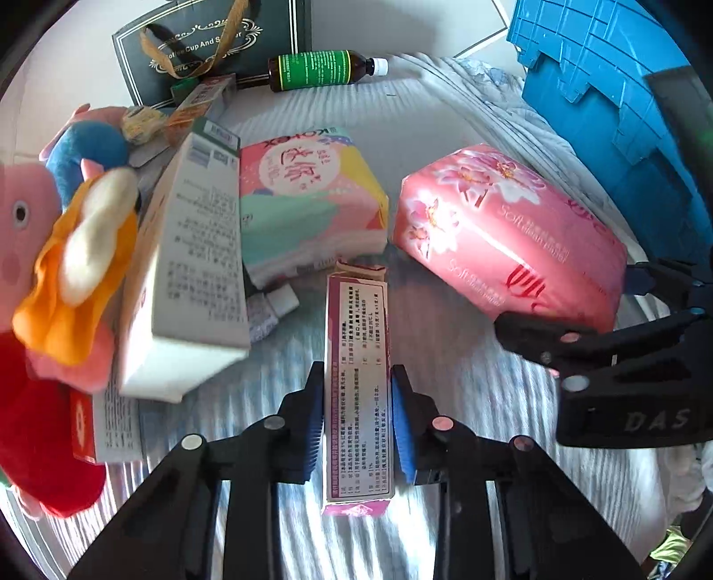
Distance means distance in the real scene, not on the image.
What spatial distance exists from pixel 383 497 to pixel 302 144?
171mm

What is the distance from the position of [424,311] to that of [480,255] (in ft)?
0.140

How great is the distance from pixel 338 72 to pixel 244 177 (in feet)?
0.780

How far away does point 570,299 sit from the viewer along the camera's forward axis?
91mm

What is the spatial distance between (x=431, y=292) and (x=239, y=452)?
0.120 meters

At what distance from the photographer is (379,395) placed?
0.104 metres

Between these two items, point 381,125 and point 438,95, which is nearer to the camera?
point 381,125

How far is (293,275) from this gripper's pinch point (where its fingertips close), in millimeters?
57

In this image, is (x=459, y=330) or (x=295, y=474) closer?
(x=295, y=474)

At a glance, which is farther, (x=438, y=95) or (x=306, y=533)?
(x=438, y=95)

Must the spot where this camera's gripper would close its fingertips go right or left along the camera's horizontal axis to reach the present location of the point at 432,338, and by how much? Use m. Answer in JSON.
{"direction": "right", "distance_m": 0.039}

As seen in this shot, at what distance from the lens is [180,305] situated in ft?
0.221

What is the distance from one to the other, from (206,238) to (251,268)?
31 millimetres

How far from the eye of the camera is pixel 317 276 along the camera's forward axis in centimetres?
14.6

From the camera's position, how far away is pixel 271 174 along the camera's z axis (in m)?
0.118

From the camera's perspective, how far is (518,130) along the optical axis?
0.750ft

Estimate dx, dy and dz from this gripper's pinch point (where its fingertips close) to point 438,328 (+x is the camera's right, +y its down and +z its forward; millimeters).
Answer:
(43, -21, 7)

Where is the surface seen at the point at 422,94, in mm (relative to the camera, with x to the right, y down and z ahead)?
(82, -254, 258)

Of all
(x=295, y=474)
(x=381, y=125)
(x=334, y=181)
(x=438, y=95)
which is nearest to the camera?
(x=295, y=474)

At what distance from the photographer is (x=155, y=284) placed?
2.45 inches

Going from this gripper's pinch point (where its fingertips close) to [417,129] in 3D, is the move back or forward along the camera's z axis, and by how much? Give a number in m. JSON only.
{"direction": "forward", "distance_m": 0.087}

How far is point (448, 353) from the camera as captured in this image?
0.433ft

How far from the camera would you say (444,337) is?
135 mm

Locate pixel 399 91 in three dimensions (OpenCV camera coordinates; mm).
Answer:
(53, -256, 258)

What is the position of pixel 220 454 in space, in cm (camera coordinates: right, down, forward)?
(-4.1, 4.6, 6.6)

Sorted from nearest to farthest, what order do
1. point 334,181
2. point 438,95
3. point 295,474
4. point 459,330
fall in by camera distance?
point 295,474
point 334,181
point 459,330
point 438,95

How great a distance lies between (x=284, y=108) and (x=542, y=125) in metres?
0.341
